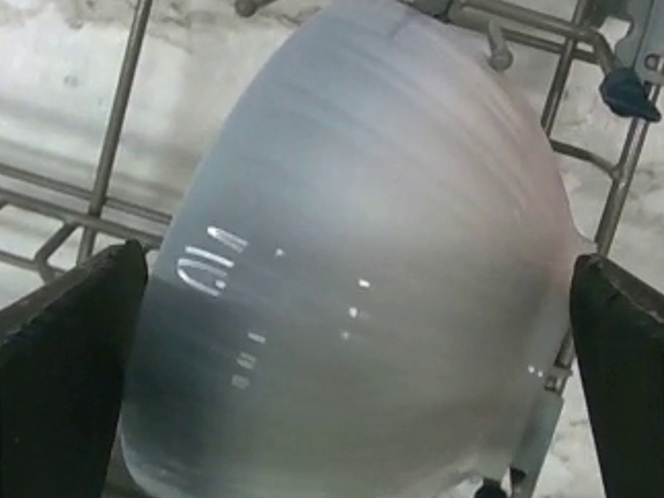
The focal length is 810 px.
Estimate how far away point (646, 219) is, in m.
0.29
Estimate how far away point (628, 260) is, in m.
0.29
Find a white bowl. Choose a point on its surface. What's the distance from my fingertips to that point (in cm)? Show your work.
Where the fingertips would meet: pixel (363, 274), depth: about 14.9 cm
White bowl: pixel (354, 326), depth: about 13.8 cm
Forward = object depth - fingertip depth = 13.8 - 14.9 = -1.1 cm
Right of the fingertips: about -0.1 cm
Down from the fingertips: about 0.7 cm
Straight-line distance = sqrt(forward^2 + right^2 + down^2) = sqrt((-1.1)^2 + (-0.1)^2 + 0.7^2) = 1.3 cm
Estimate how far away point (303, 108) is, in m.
0.14
